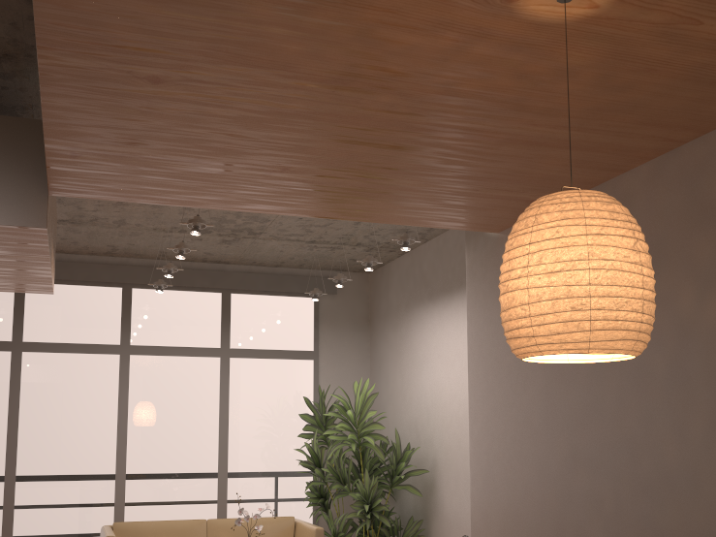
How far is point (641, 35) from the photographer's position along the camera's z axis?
2.71m

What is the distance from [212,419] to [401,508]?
2.16m

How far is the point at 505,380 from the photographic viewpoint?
5042 millimetres

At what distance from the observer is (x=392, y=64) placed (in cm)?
292

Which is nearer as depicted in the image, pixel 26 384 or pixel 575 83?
pixel 575 83

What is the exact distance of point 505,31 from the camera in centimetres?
268

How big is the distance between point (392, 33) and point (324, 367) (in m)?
6.89

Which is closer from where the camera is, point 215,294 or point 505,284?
point 505,284

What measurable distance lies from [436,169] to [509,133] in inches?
21.3

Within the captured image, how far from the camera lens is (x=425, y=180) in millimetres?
4204

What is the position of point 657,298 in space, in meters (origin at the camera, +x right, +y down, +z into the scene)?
(1.33, 0.13, 3.77)

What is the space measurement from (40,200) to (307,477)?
5.39 m

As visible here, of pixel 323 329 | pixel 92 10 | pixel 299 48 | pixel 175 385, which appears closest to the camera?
pixel 92 10

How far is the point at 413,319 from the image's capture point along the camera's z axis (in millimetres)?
8382

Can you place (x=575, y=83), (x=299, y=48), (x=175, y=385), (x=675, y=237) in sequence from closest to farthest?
(x=299, y=48)
(x=575, y=83)
(x=675, y=237)
(x=175, y=385)

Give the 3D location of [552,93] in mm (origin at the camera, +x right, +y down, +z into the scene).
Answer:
(710, -635, 3154)

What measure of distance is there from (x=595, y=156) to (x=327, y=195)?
1.36 meters

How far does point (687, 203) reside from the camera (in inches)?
143

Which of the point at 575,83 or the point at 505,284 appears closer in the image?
the point at 505,284

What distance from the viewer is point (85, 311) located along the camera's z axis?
8642 mm

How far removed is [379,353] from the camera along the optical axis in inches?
364

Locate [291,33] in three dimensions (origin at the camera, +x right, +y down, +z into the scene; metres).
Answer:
(-0.21, -0.73, 2.70)

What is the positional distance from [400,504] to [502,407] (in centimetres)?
368
